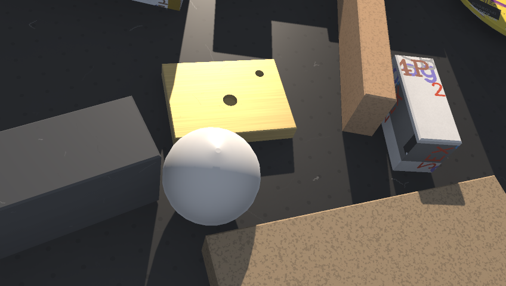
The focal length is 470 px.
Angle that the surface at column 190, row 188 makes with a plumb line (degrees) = 40
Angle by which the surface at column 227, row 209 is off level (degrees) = 70
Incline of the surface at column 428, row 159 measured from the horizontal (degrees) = 90
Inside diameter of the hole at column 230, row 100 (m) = 0.008
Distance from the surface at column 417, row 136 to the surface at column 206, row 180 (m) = 0.110
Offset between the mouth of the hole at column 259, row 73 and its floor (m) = 0.004
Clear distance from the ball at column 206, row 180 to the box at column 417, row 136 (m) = 0.081
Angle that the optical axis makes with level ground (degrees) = 55
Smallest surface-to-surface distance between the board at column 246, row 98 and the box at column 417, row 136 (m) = 0.054
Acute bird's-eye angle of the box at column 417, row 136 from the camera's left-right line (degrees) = 87
